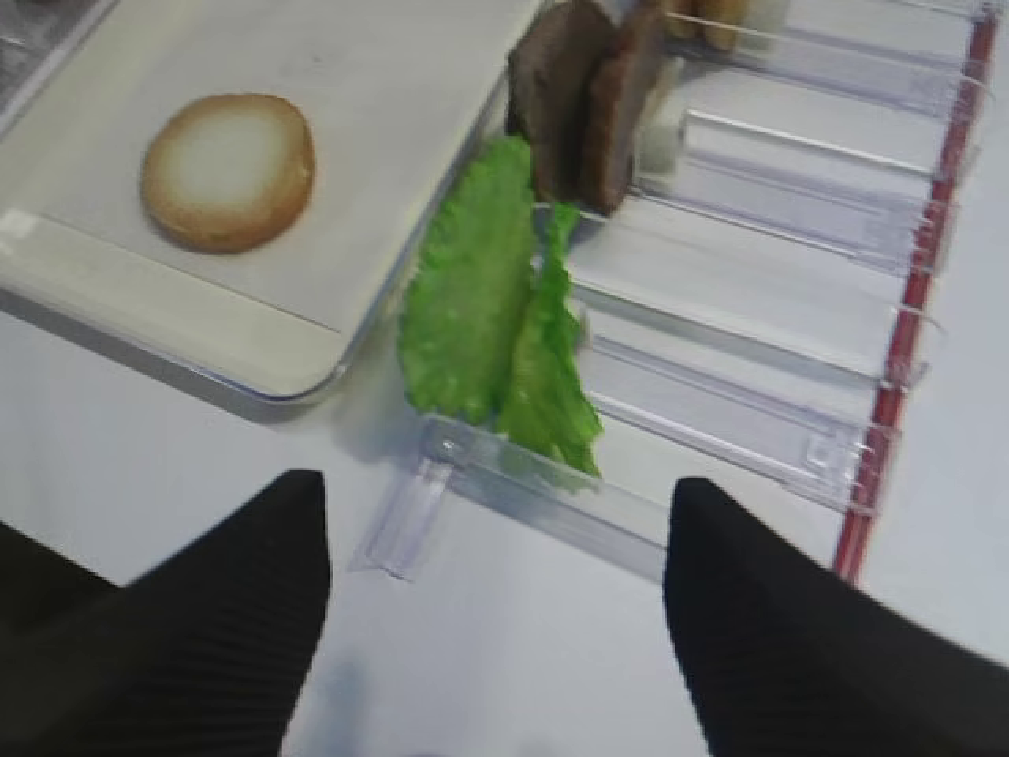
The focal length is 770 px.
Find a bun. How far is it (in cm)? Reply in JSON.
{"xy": [229, 166], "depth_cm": 41.1}
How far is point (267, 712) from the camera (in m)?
0.10
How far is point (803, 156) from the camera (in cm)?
39.4
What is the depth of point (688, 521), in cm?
10.9
